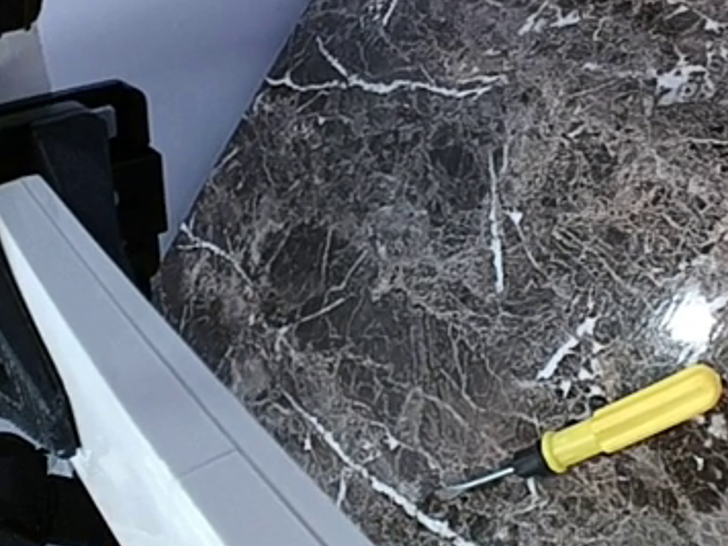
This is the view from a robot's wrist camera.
If I'm looking through this camera, how far away is the spot at pixel x=530, y=35?
(A) 72 centimeters
(B) 40 centimeters
B
Is the separation between the spot at pixel x=608, y=117 and the camera under 20 centimeters?
(A) No
(B) Yes
A
Give me the depth of the spot at pixel x=176, y=434.
(A) 16 centimeters
(B) 9 centimeters
B
